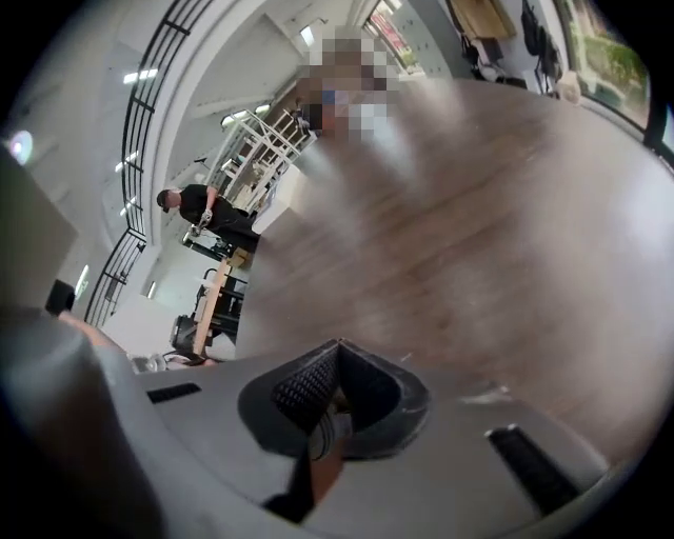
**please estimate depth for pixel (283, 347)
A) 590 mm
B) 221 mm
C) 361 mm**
B

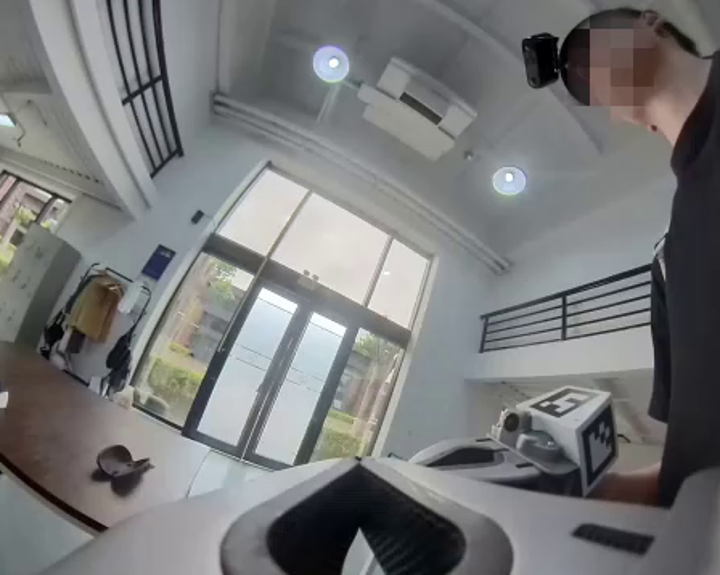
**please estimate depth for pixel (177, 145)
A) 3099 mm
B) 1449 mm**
A

